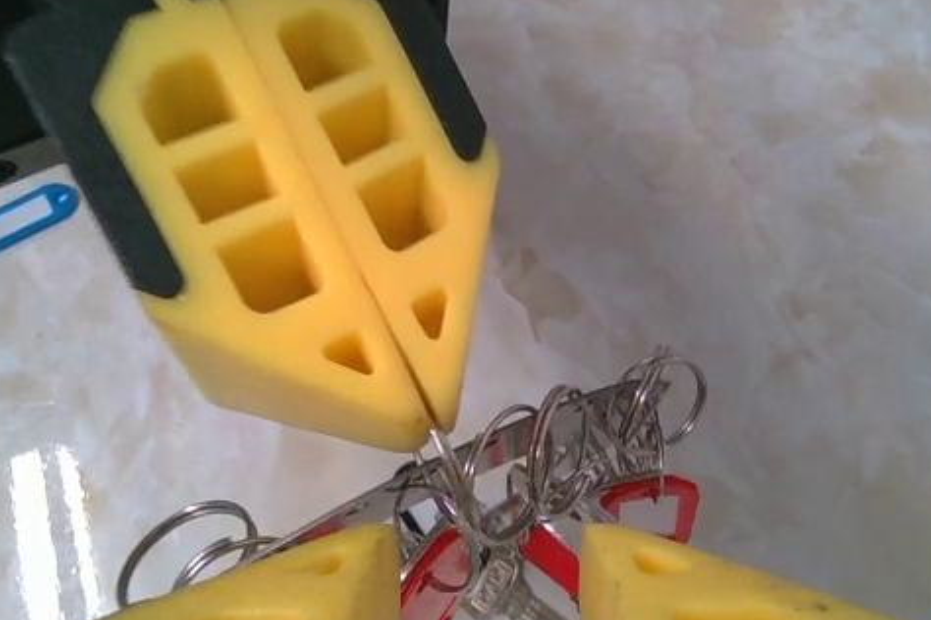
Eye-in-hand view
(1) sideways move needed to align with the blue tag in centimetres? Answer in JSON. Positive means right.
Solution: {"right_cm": -21.2}
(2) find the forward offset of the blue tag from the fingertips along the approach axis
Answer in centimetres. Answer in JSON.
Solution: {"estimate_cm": 24.8}
